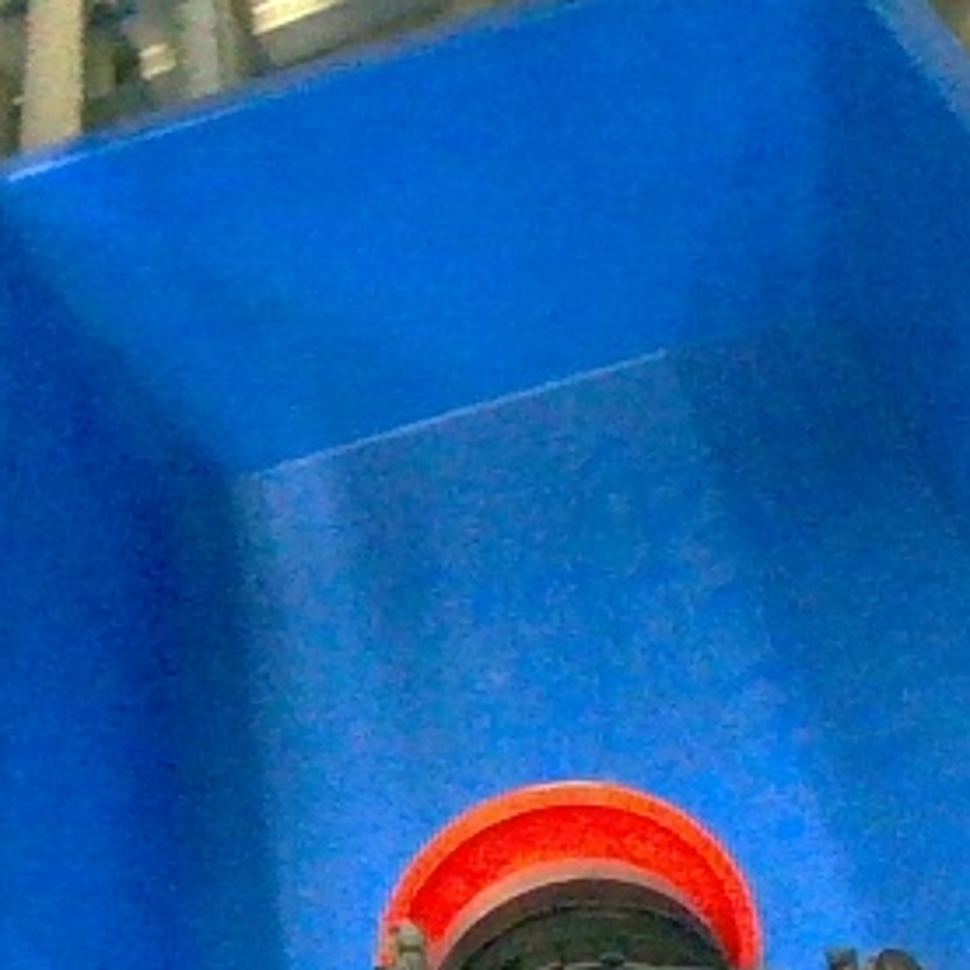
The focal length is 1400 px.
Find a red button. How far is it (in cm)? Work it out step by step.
Location: (576, 863)
Opposite edges: (402, 879), (742, 871)
Size in the image = sqrt((742 - 402)^2 + (879 - 871)^2) = 340 px
Real size: about 3.0 cm
Distance from the camera = focal length * real size / size in the image = 1400 * 3.0 / 340 = 12.4 cm
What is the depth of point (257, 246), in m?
0.535
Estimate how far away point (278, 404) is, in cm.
58.6
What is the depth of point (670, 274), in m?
0.575
